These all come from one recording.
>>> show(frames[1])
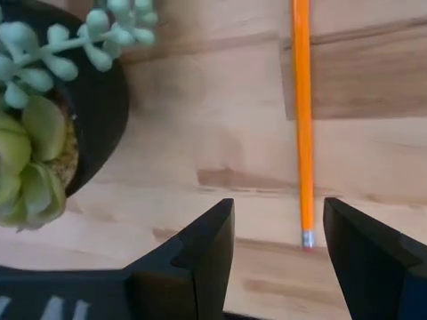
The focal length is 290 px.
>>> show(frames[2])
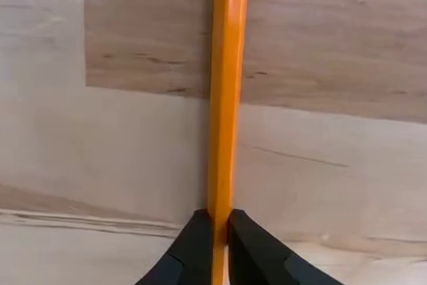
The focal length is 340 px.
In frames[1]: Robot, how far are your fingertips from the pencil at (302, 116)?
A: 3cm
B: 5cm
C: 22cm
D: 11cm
B

